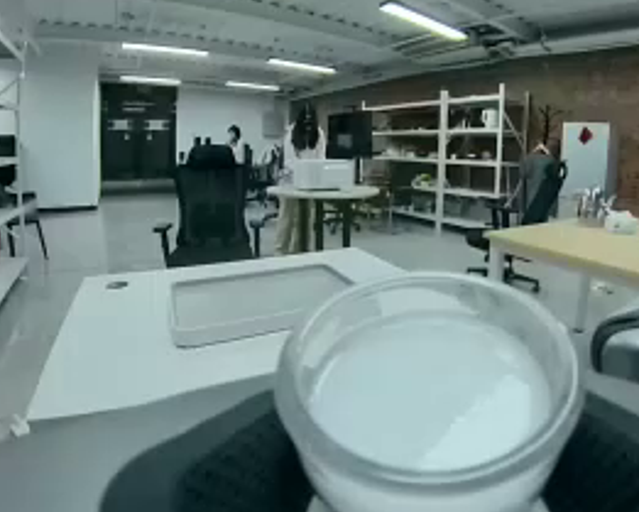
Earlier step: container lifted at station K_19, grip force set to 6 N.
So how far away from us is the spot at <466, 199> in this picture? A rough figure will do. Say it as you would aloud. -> Twelve feet.
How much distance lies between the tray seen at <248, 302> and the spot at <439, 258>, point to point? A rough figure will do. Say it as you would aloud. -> Eight feet.
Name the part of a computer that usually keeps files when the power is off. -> The storage drive
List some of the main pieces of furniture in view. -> Tables, office chairs, shelving units
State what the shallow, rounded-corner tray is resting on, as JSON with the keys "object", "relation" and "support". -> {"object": "tray", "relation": "on", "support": "white table"}
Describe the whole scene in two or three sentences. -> This is an indoor workspace with a concrete-like floor, bright ceiling strip lights and a brick wall on the right. A round clear container fills much of the foreground, in front of a white table holding a shallow tray. Office chairs, shelves, more tables and a couple of people are visible farther back.
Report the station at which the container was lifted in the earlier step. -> The container was lifted at station K_19.
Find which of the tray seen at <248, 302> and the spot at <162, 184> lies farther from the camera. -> The spot at <162, 184>.
